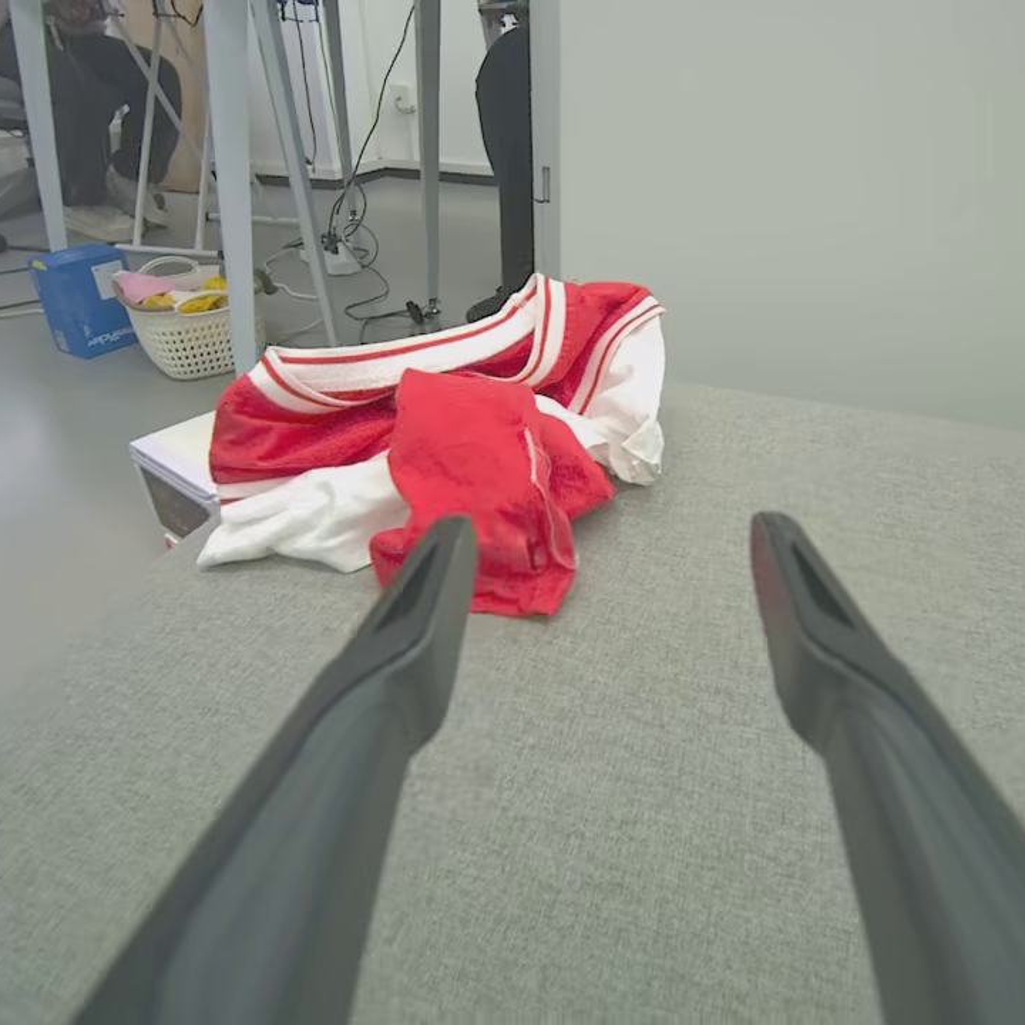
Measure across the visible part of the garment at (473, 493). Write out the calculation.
True size ≈ 7.9 cm
Endpoints: (393, 480), (584, 513)
Size in the image = √((584 - 393)² + (513 - 480)²) = 194 px
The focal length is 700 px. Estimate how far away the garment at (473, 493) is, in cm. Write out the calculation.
Distance = focal length · true size / size in the image = 700 · 7.9 / 194 = 28.5 cm
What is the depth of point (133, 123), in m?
1.844
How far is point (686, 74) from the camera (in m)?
0.567
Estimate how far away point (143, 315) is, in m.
1.171
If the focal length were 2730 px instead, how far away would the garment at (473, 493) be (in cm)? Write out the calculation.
Distance = focal length · true size / size in the image = 2730 · 7.9 / 194 = 111.2 cm
